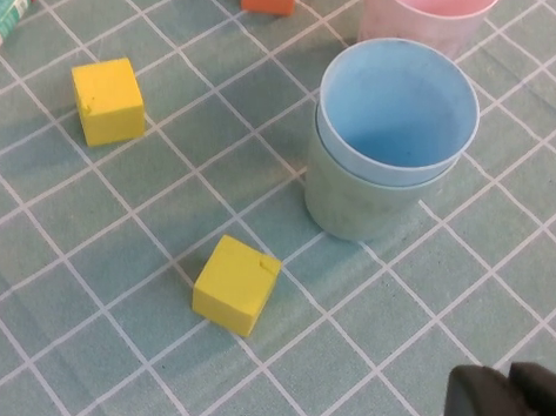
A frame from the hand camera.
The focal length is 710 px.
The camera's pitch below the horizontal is 61 deg.
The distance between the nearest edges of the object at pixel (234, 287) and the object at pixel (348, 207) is 42 millimetres.
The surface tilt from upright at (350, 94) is 8 deg.
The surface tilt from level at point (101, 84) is 2 deg.
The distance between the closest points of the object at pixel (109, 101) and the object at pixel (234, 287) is 96 millimetres.
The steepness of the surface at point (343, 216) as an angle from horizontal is 83 deg.
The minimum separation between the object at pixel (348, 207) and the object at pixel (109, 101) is 101 millimetres.
